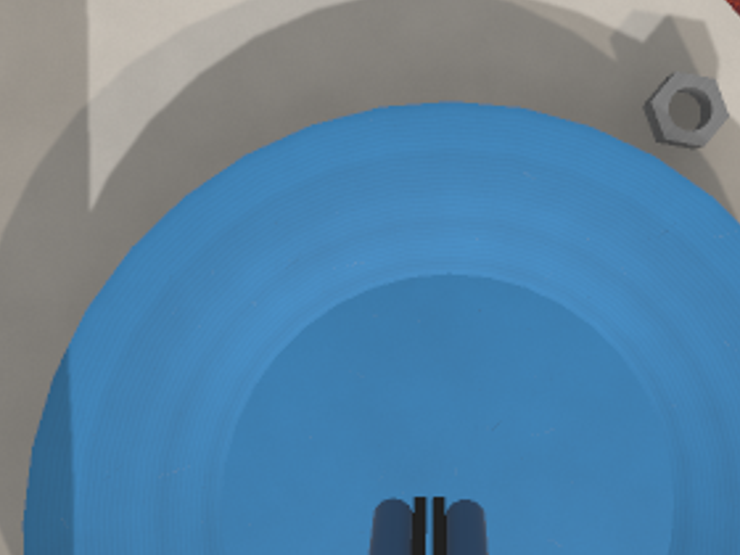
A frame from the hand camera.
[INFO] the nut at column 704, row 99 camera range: 24.6 centimetres
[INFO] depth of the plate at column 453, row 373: 25.8 centimetres
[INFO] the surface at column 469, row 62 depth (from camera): 25.6 centimetres
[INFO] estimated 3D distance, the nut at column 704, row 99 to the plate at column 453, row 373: 10.4 centimetres
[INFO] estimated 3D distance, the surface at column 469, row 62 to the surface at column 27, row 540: 17.0 centimetres
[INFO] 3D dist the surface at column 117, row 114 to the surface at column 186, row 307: 5.9 centimetres
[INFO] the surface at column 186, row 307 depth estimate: 25.1 centimetres
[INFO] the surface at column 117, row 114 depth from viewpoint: 26.2 centimetres
